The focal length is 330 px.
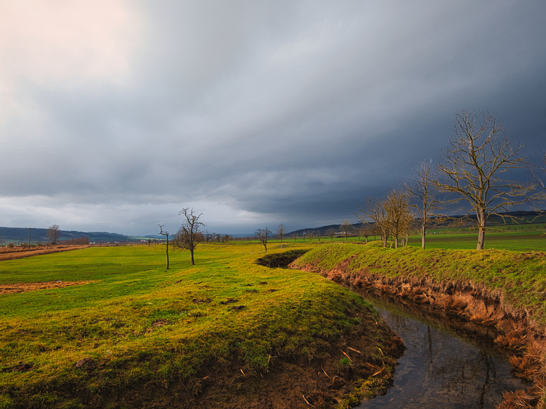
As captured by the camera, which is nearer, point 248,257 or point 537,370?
point 537,370

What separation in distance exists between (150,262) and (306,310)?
42.7 m

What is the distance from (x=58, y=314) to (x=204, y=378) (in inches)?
391

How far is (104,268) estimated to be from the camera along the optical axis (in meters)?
46.3

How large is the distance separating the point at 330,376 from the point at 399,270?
22.1 m

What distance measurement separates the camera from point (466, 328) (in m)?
19.6

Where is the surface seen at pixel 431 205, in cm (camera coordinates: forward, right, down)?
(4314, 2151, 81)

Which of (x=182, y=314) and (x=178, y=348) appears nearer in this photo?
(x=178, y=348)

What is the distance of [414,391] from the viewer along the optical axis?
478 inches

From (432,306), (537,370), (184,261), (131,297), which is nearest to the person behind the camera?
(537,370)

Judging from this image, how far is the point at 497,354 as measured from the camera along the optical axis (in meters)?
15.3

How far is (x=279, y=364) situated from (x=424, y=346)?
9.16 m

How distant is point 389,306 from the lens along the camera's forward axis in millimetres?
26030

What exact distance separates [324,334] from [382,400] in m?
4.07

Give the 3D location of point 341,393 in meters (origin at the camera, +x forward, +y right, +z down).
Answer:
(12.07, 2.75, 7.57)

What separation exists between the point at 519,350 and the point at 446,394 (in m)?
6.73

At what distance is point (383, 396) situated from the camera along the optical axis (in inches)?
470

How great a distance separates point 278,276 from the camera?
1126 inches

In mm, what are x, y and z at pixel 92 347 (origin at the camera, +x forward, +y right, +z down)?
(11873, -6596, 5500)

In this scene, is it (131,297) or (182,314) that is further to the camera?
(131,297)

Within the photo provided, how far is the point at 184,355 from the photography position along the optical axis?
11.5 meters

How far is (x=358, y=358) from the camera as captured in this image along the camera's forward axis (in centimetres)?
1462

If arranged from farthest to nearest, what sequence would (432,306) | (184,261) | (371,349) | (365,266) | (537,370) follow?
1. (184,261)
2. (365,266)
3. (432,306)
4. (371,349)
5. (537,370)
